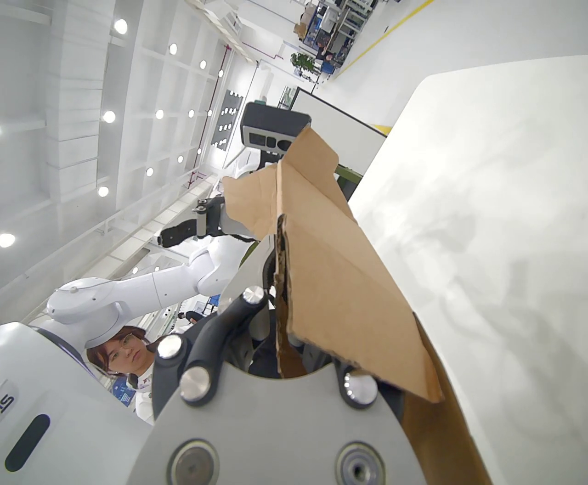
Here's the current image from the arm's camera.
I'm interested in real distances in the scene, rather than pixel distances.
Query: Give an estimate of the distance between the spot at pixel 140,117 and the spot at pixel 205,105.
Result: 6.7 ft.
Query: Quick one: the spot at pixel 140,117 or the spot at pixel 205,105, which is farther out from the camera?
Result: The spot at pixel 205,105.
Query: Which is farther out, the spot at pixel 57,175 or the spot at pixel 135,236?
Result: The spot at pixel 135,236.
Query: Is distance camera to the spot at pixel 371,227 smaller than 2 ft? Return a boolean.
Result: True
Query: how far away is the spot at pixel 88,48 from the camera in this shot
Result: 10.1 ft.
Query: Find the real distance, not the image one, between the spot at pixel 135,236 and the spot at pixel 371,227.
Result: 20.3 ft.
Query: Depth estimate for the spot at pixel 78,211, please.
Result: 12.7 ft.
